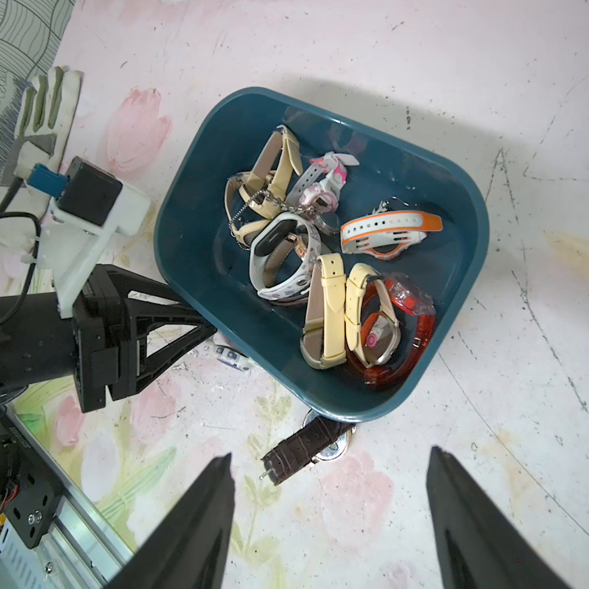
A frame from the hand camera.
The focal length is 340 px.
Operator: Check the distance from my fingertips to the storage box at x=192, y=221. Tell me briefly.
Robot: It measures 10.6 in.
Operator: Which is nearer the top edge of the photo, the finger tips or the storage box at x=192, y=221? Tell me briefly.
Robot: The storage box at x=192, y=221 is closer to the top edge than the finger tips.
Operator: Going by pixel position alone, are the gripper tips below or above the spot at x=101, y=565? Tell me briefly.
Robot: The gripper tips appear above the spot at x=101, y=565 in the picture.
